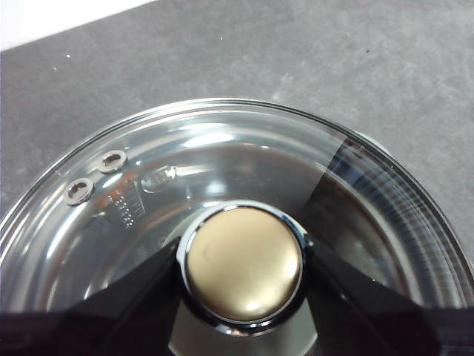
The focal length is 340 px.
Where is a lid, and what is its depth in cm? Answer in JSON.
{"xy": [106, 207], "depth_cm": 18.6}
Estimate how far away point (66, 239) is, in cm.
17.3
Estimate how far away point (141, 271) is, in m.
0.10
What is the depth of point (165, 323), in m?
0.10
